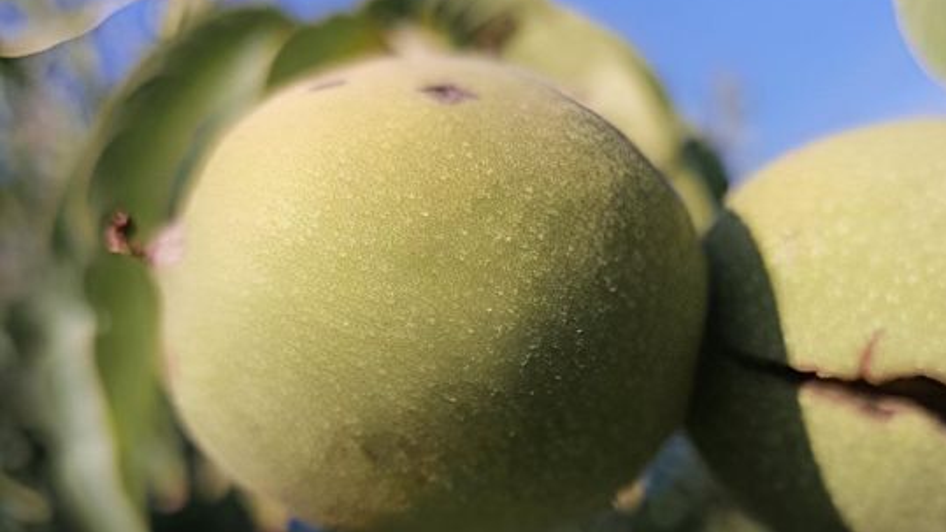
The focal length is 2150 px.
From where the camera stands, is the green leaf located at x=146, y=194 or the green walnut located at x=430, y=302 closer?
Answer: the green walnut
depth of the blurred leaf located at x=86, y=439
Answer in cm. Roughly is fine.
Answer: about 24 cm
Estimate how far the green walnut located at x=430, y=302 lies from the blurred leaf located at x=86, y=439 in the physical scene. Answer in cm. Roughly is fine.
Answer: about 9 cm
